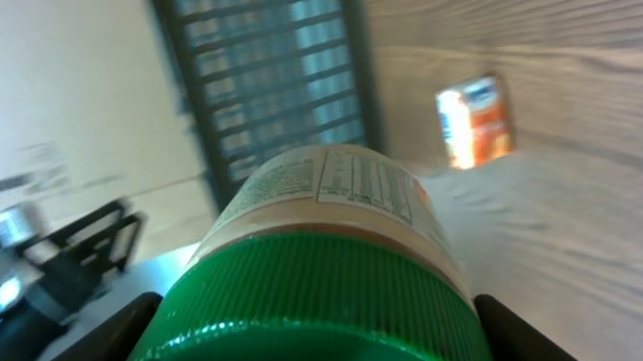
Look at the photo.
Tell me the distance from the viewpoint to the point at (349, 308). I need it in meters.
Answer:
About 0.063 m
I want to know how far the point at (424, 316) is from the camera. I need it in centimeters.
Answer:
About 6.7 cm
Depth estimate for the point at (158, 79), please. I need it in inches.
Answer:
About 34.8 in
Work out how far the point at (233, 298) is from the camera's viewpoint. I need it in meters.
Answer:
About 0.065 m
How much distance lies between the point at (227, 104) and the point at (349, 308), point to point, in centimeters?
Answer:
About 50.5 cm
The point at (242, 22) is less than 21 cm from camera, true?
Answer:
No
